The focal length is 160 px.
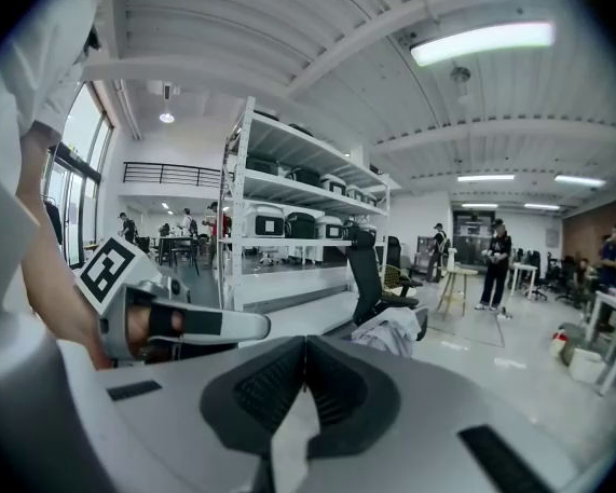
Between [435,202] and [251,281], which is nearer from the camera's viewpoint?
[251,281]

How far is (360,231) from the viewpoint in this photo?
1350 mm

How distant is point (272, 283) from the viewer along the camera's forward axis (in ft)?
4.328

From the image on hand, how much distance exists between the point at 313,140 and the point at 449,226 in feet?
16.679

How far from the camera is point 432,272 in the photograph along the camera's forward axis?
152.49 inches

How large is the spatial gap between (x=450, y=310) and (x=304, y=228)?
268.2cm

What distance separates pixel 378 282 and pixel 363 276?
0.282 m

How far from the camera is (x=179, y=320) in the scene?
0.096 metres

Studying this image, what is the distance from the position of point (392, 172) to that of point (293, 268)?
3481 mm

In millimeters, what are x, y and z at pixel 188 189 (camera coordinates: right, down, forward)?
(-4650, -2264, 5360)

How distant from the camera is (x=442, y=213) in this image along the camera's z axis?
13.437ft

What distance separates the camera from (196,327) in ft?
0.326

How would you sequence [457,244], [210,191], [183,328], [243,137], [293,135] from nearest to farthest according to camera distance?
[183,328], [243,137], [293,135], [457,244], [210,191]

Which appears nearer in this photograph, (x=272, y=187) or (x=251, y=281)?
(x=272, y=187)

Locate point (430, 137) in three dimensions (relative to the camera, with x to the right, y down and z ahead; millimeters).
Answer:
(1923, -1727, 1941)

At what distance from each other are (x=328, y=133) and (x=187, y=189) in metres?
5.863

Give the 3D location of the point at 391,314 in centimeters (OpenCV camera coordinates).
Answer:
(24.0, 19.5, 42.0)

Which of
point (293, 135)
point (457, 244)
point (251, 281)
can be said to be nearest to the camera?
point (293, 135)

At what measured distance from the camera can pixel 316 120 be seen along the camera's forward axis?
83.03 inches

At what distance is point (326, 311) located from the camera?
6.138 ft

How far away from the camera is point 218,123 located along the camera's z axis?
337.6cm

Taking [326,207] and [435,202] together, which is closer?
[326,207]

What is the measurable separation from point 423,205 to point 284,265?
15.420 ft
